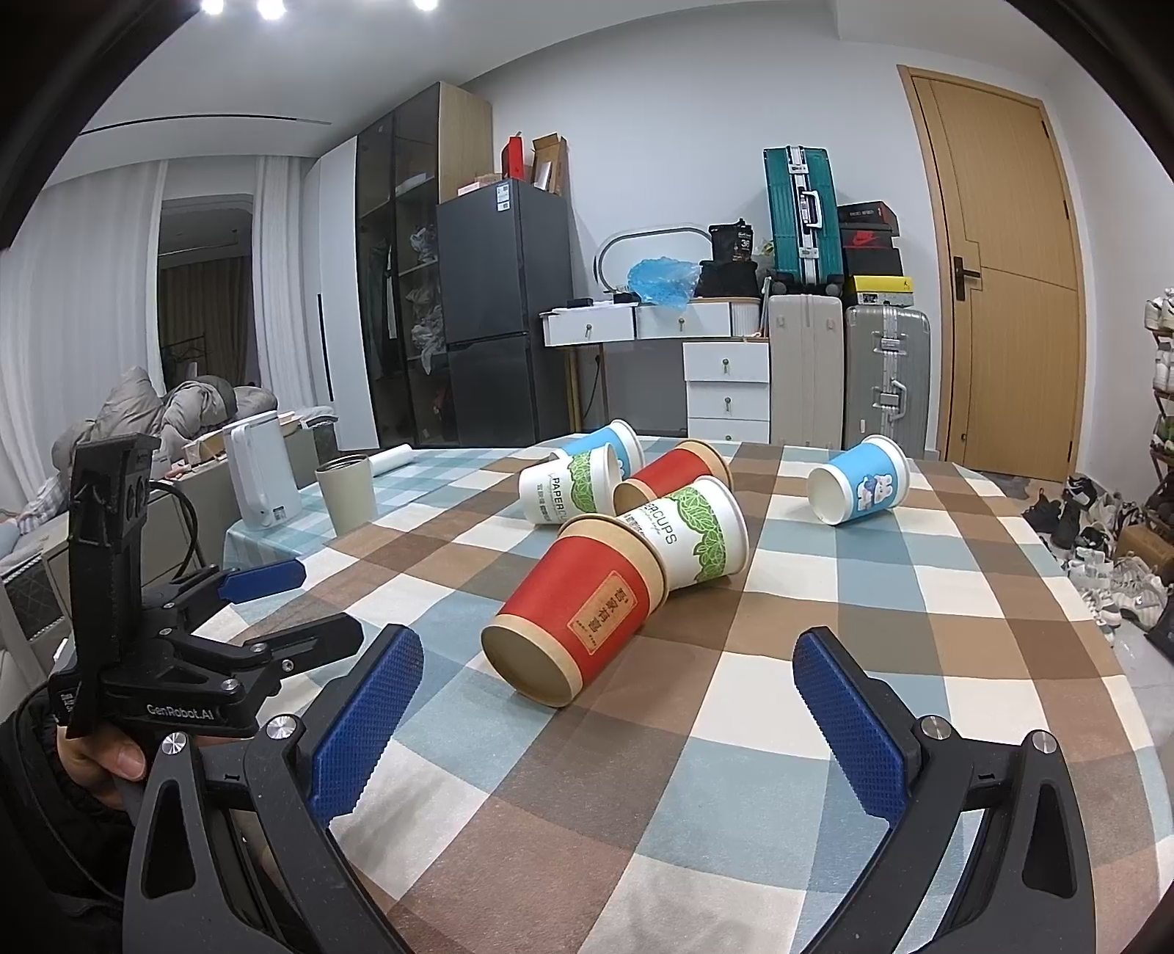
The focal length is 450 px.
Input: Of the white-green cup at [695, 528] and the beige tumbler at [348, 488], is the white-green cup at [695, 528] the one that isn't nearer the camera?
Output: no
Input: In a mirrored, selfie-style preview of this shot, which way from the white kettle at [266, 494] is the white-green cup at [695, 528]: right or left?
Output: left
Input: Looking from the camera, should the label 'the beige tumbler at [348, 488] is on the right of the red cup at [596, 584]' be rejected?
Output: yes
Input: If the white kettle at [266, 494] and the white-green cup at [695, 528] were swept rightward together in the camera's view, which of the white-green cup at [695, 528] or the white kettle at [266, 494] would be at the back, liable to be bumped from behind?
Output: the white kettle
Input: Which way should the beige tumbler at [348, 488] slide to reach the nearer side edge of the photo, right or left?
Output: left
